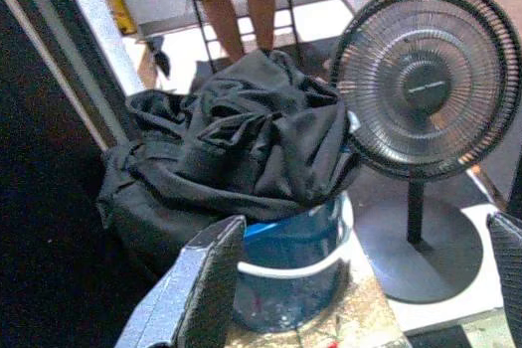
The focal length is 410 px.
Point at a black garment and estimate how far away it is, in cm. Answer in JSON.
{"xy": [249, 146], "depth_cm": 44.9}
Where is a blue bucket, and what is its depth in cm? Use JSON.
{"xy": [288, 273], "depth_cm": 46.9}
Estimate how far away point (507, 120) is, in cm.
69.4
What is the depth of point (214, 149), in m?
0.449
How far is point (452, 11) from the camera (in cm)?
64.1
